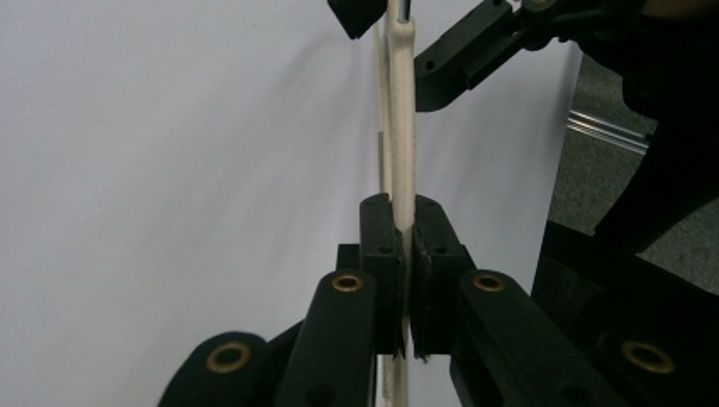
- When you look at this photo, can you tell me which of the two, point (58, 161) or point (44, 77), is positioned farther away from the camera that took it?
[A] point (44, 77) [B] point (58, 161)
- A
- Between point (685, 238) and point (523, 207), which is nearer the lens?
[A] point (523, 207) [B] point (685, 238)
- A
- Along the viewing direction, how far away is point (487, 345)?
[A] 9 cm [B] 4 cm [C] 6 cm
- C
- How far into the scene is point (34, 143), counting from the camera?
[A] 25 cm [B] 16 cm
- A
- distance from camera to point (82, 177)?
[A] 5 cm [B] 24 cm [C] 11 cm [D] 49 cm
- B
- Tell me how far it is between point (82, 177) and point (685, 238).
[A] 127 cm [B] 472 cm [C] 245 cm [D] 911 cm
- A
